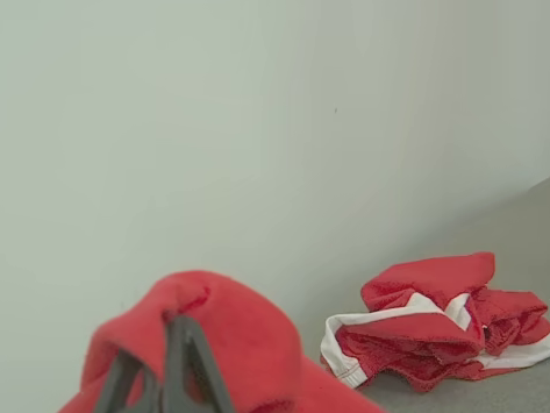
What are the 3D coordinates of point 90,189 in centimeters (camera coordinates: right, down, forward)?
(-20.1, -2.2, 60.8)

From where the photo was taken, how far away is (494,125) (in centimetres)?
129.0

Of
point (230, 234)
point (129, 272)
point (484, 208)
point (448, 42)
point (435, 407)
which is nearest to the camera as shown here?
point (435, 407)

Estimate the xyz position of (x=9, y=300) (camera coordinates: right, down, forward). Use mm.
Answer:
(-275, 94, 545)

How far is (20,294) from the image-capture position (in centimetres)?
55.4

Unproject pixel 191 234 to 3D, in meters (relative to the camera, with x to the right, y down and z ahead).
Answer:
(-0.106, 0.034, 0.724)

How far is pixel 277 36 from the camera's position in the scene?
78.7cm

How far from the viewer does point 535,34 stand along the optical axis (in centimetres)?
134.9

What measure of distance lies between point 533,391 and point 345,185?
483 millimetres

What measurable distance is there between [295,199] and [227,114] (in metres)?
0.18

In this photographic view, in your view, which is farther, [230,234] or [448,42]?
[448,42]

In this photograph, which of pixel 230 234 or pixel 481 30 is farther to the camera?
pixel 481 30

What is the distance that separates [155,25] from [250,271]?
34.0 cm

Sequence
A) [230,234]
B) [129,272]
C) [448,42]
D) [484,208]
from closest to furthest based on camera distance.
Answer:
1. [129,272]
2. [230,234]
3. [448,42]
4. [484,208]

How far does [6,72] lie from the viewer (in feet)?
1.73

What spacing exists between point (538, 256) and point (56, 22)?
2.103 feet

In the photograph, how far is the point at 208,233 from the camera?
74.5 cm

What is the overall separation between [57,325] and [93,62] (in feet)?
0.94

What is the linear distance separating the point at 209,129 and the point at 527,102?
91.0 cm

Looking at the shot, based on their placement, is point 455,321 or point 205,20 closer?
point 455,321

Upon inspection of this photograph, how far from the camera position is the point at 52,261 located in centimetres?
57.9

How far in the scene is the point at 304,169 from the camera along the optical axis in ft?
2.84

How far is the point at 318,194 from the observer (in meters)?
0.90
